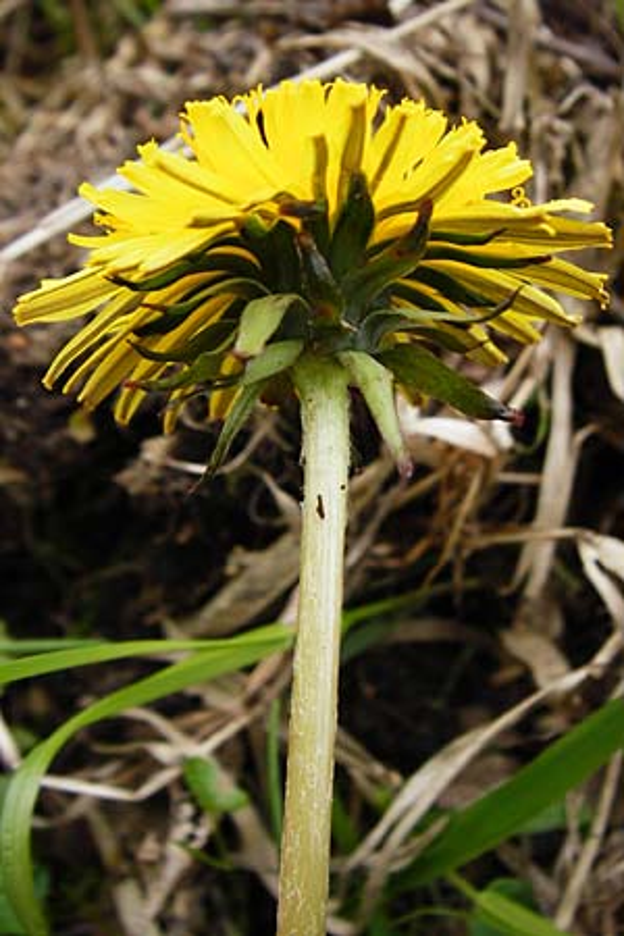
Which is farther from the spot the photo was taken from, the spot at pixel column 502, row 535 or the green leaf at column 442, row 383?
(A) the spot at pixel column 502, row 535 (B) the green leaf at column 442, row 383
(A)

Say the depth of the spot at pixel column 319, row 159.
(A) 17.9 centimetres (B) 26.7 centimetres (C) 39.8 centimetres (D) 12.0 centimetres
(D)

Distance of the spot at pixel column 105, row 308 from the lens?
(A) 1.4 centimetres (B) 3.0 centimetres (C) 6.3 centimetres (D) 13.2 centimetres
(D)

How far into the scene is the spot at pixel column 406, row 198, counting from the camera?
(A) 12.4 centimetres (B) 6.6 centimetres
(A)

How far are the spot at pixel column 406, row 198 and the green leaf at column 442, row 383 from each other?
1.3 centimetres

